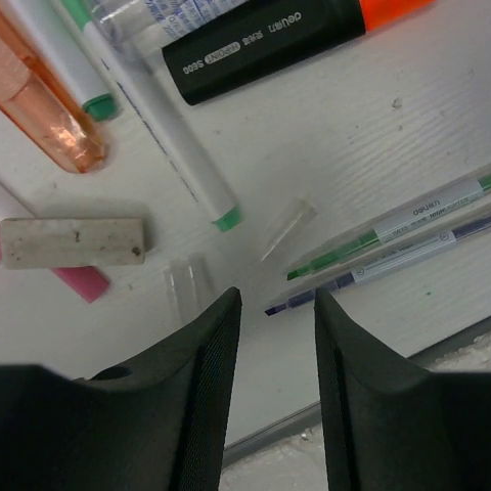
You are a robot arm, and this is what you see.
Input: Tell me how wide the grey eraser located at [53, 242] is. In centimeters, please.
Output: 2.0 centimeters
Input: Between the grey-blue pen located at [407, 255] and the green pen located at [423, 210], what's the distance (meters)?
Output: 0.021 meters
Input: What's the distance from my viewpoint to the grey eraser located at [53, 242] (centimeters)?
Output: 16.2 centimeters
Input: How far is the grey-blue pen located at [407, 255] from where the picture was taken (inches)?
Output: 7.0 inches
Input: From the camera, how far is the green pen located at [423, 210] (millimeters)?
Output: 172 millimeters
